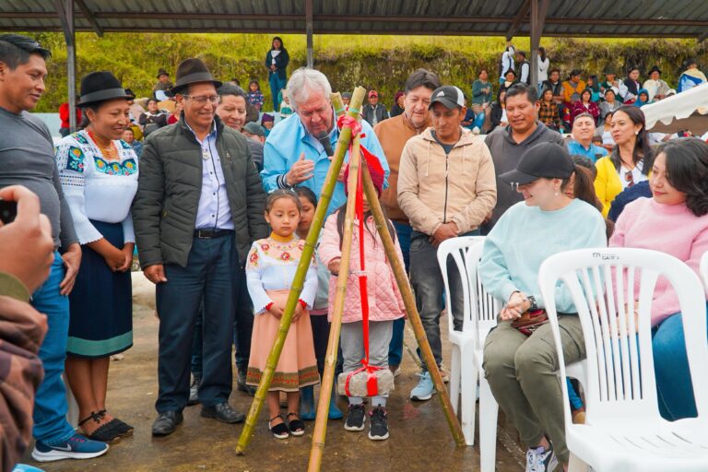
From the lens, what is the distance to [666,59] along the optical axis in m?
19.4

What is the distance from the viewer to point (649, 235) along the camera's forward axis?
9.79 ft

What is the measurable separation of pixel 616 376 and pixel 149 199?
8.55ft

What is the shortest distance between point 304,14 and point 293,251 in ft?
31.4

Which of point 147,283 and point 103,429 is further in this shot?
point 147,283

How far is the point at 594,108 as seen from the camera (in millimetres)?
14211

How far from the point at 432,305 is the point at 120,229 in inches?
78.7

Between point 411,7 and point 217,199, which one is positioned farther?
point 411,7

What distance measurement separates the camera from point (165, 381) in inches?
146

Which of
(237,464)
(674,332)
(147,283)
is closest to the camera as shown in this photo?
(674,332)

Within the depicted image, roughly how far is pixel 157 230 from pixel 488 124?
11.1m

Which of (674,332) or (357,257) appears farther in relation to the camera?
(357,257)

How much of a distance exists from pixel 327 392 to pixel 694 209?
1871 millimetres

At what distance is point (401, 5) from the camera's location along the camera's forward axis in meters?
12.2

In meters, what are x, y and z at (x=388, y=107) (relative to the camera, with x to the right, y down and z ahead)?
(1.04, -3.86, 18.92)

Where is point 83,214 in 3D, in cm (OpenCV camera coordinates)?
(-147, -12, 342)

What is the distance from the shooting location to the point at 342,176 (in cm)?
372

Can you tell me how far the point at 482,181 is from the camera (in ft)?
13.7

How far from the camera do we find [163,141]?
12.1 ft

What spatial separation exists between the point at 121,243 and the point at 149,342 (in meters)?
2.38

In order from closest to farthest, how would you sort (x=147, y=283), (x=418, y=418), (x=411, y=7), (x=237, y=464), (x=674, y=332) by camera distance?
(x=674, y=332)
(x=237, y=464)
(x=418, y=418)
(x=147, y=283)
(x=411, y=7)

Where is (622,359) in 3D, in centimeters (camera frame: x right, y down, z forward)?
(107, 49, 252)

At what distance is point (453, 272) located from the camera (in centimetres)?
423
